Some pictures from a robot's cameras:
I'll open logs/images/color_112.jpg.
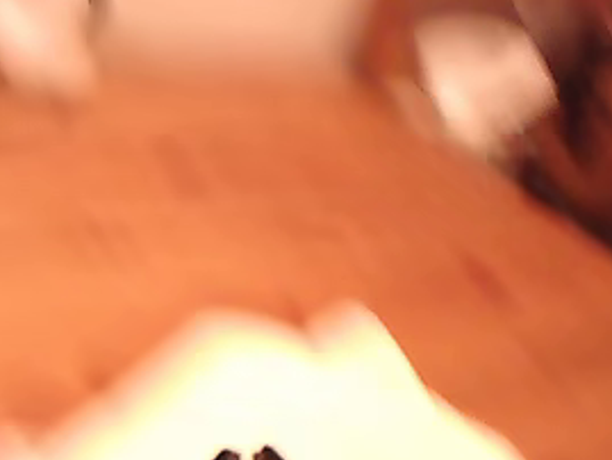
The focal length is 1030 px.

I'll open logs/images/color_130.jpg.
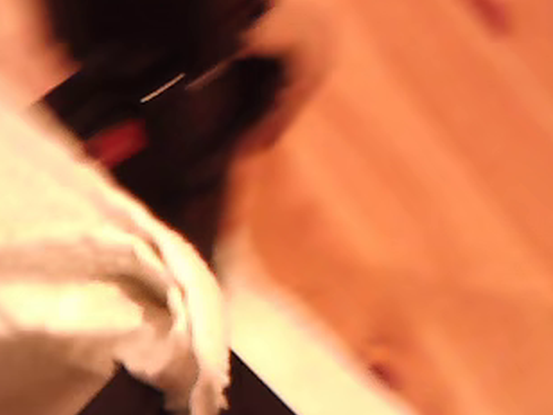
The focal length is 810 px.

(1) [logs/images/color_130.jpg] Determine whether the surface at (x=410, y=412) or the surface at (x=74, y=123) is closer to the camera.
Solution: That's the surface at (x=74, y=123).
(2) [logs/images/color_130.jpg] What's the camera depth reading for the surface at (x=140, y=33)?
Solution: Estimated at 19.3 cm.
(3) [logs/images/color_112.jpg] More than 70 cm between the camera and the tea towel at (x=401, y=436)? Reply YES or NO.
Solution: NO
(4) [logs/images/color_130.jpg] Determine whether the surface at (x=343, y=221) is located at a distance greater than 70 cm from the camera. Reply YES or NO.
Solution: NO
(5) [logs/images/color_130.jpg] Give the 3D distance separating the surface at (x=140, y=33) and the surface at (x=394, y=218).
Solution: Looks like 13.5 cm.
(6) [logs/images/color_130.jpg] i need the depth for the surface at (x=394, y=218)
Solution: About 29.6 cm from the camera.
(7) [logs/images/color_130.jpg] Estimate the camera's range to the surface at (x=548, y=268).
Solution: 29.7 cm.
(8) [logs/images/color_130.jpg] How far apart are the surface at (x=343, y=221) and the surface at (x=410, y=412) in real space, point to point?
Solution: It's about 6.7 cm.
